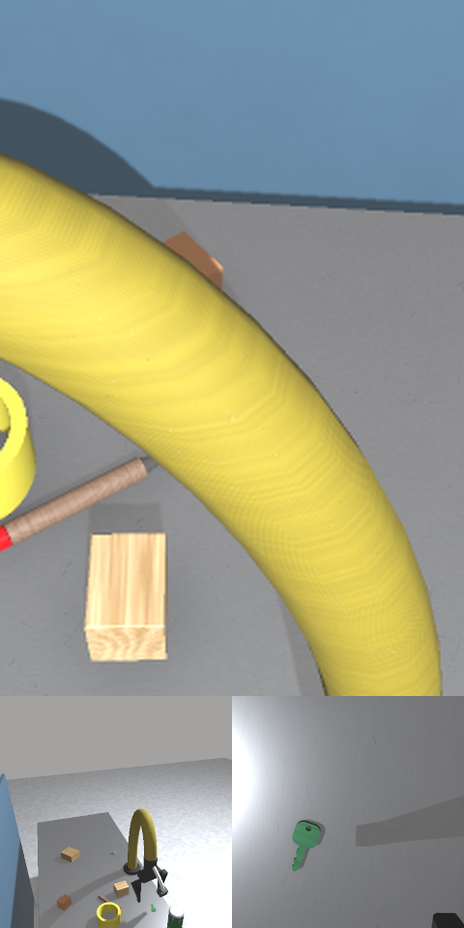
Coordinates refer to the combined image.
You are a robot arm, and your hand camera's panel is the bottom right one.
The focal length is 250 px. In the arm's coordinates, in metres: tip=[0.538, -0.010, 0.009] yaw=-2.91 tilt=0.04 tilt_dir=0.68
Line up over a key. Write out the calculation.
Key: at (304, 840)
Spot straight below the gripper: (331, 851)
Gap right in the picture ≈ -0.019 m
Gap up in the picture ≈ 0.011 m
Picture right, in the arm's axes = (cos(yaw), sin(yaw)) = (cos(-2.91), sin(-2.91)) = (-0.973, -0.230)
Picture up, in the arm's axes = (-sin(yaw), cos(yaw)) = (0.230, -0.973)
Move = gap right * picture right + gap up * picture up = -0.019 * (-0.973, -0.230) + 0.011 * (0.230, -0.973) = (0.021, -0.006) m
Target = tip + move = (0.538, -0.010) + (0.021, -0.006) = (0.559, -0.016) m
Distance to move = sqrt(0.021^2 + (-0.006)^2) = 0.022 m
Lined up before moving (within 0.02 m)? 0.022 >= 0.02, so no
